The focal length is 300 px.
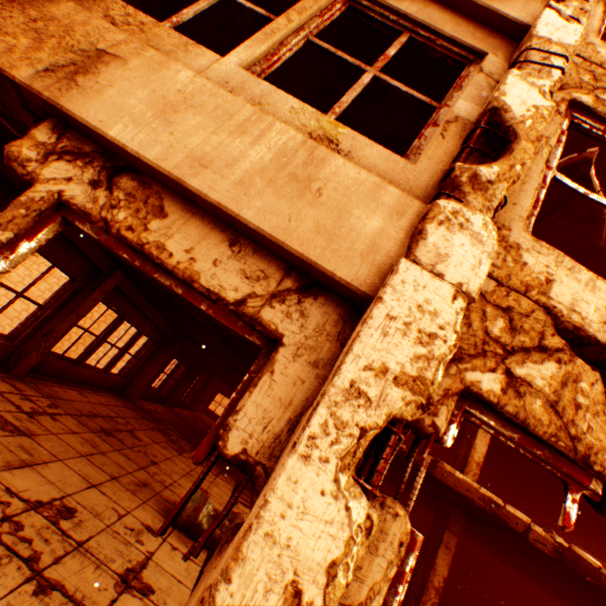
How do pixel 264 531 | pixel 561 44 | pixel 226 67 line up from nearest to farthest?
pixel 264 531
pixel 226 67
pixel 561 44

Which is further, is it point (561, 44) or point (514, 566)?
point (514, 566)

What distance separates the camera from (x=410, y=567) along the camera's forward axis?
1.20 metres

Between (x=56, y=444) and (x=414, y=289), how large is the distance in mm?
5174

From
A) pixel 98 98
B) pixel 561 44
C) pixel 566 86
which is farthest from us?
pixel 566 86

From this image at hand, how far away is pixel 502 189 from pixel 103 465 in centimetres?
578

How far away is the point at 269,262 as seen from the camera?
1.55 metres

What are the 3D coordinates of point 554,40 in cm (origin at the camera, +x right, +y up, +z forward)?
(194, 203, 234)

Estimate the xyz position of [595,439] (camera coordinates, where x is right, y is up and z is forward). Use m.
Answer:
(1.38, -0.64, 1.43)

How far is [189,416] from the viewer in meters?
16.6

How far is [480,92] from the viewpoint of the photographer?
2303mm

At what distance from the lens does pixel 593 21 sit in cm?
297

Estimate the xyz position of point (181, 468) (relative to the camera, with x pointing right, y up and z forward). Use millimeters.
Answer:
(-2728, -3704, 6793)

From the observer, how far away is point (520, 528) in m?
5.85

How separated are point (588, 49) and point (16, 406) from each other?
7976mm

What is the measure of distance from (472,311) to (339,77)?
3808 millimetres

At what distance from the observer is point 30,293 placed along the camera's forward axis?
4503 centimetres

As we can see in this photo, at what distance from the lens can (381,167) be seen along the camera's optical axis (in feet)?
6.16

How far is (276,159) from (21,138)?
4.63ft

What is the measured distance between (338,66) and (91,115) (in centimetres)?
341

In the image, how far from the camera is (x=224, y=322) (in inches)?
57.6

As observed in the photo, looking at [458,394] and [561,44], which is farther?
[561,44]
